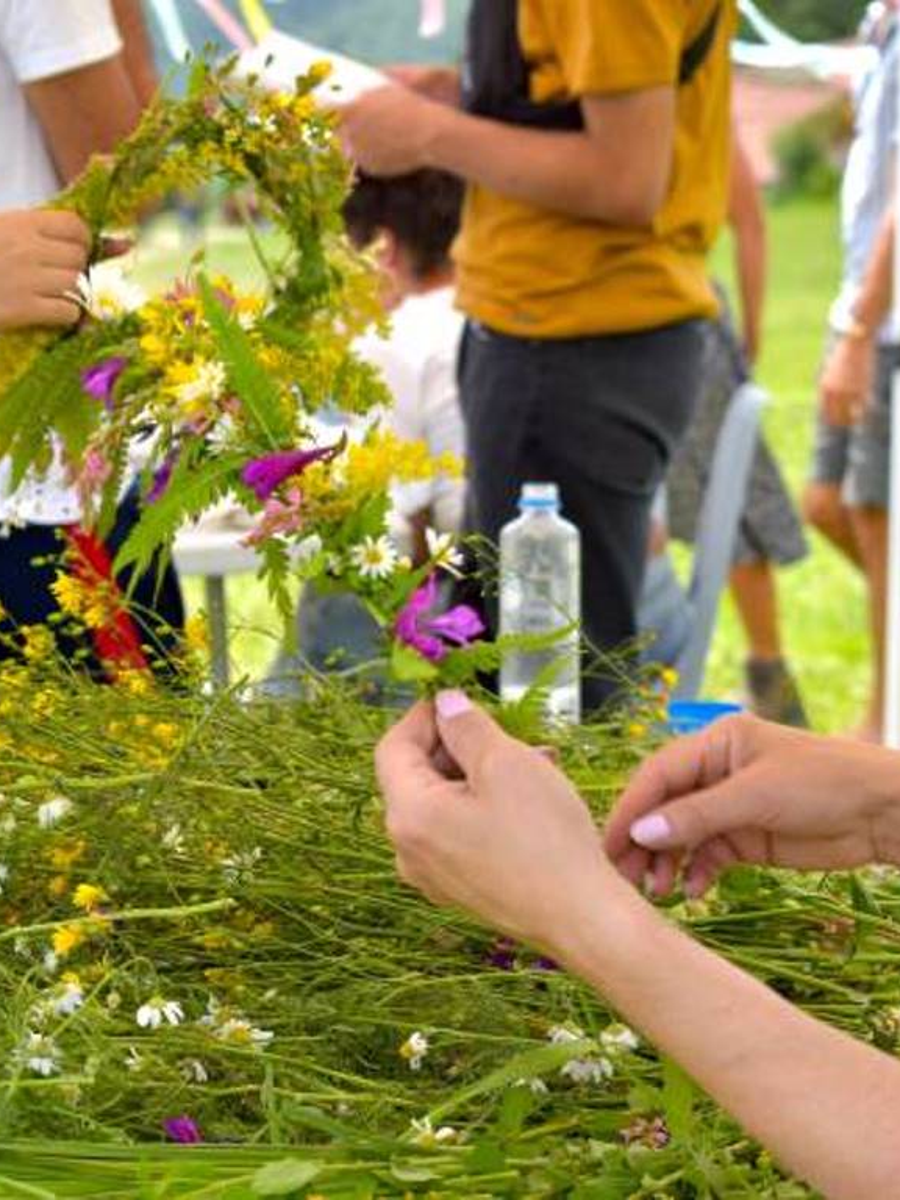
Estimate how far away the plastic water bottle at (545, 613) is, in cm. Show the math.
Edges: (552, 484), (551, 723)
Actual size ~ 18.0 cm
Size in the image = sqrt((552 - 551)**2 + (723 - 484)**2) = 239 px
Focal length ~ 4670 px
Depth = focal length * actual size / size in the image = 4670 * 18.0 / 239 = 351.7 cm
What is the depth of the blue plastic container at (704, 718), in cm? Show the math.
Edges: (666, 713), (743, 710)
Actual size ~ 5.2 cm
Size in the image = sqrt((743 - 666)**2 + (713 - 710)**2) = 77 px
Depth = focal length * actual size / size in the image = 4670 * 5.2 / 77 = 315.4 cm
